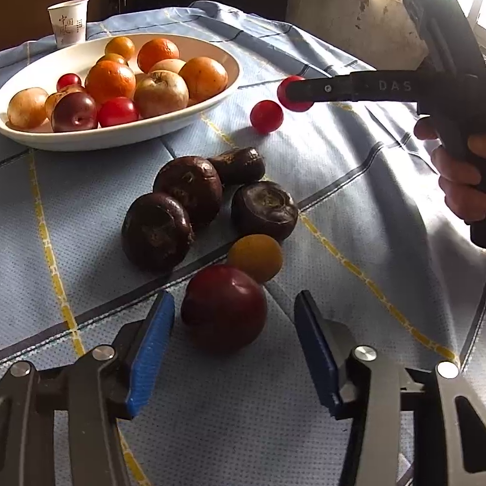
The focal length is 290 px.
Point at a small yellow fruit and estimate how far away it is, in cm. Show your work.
Location: (257, 254)
Edge pixels: (236, 241), (280, 269)
Size in pixels = √((280 - 236)² + (269 - 241)²) = 52 px
True size ≈ 2.7 cm
Depth = focal length · true size / size in pixels = 290 · 2.7 / 52 = 15.1 cm
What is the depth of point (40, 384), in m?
0.060
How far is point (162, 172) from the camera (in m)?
0.159
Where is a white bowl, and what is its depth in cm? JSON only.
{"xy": [76, 58], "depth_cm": 28.3}
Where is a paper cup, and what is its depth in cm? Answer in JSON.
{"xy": [68, 16], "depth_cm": 31.7}
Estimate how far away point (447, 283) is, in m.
0.165
